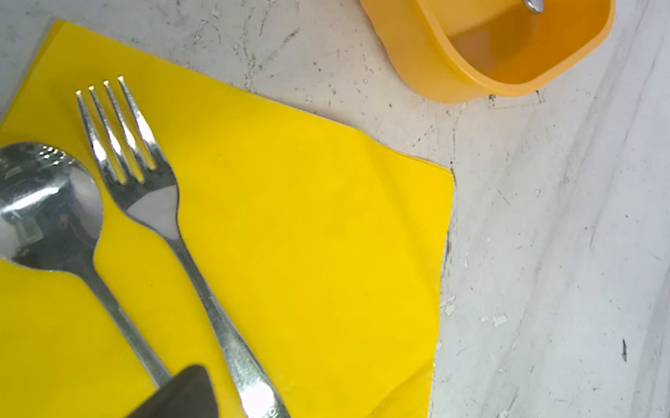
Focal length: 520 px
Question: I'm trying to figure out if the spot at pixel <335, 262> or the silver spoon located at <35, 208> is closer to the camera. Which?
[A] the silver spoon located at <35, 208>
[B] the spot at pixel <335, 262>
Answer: [A]

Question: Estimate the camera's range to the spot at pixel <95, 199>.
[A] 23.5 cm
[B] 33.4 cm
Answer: [A]

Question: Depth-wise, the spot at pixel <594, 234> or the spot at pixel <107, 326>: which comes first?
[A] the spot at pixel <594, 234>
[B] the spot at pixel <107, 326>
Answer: [B]

